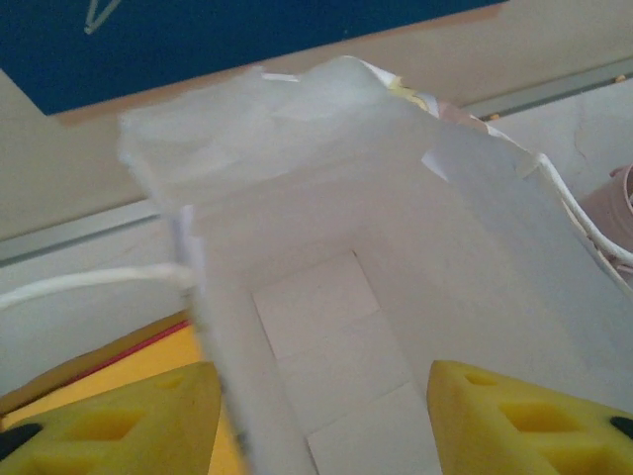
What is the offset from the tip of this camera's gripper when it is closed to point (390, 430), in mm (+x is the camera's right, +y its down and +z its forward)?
(63, 137, 250)

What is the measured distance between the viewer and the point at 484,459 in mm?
64

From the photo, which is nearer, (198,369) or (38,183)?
(198,369)

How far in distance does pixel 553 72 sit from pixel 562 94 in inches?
1.21

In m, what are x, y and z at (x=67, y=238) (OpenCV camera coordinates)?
(-0.263, 0.002, 0.407)

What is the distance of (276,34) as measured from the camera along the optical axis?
0.305 meters

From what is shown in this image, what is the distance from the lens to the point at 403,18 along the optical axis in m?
0.336

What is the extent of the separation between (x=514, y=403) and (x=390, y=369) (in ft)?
1.011

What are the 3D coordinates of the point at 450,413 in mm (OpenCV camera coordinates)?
(28, 36, 80)

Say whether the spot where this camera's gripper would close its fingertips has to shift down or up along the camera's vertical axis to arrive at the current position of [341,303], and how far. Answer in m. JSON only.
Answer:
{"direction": "down", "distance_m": 0.030}

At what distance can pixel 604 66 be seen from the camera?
1.741ft

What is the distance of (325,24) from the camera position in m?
0.313

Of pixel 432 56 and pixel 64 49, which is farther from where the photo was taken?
pixel 432 56

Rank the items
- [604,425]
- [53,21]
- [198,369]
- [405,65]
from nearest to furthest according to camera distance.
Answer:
[604,425] → [198,369] → [53,21] → [405,65]

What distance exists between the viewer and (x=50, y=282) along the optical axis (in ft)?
1.272

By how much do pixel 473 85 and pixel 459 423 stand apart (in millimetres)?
479

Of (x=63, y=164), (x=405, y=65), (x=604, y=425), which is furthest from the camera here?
(x=405, y=65)

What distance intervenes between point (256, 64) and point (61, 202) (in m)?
0.246

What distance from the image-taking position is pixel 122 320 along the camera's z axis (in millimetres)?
369

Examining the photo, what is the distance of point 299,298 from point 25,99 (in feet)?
0.891

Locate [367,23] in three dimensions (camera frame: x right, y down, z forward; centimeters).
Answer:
(4.3, -18.1, 32.7)

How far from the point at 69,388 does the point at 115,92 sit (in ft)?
0.813

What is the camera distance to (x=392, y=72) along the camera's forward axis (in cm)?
39.5

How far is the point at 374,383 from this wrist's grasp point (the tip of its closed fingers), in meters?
0.287

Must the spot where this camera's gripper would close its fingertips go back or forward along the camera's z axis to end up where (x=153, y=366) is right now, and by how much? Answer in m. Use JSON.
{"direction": "forward", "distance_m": 0.239}

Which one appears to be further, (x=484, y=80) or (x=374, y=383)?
(x=484, y=80)

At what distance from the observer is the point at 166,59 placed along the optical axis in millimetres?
290
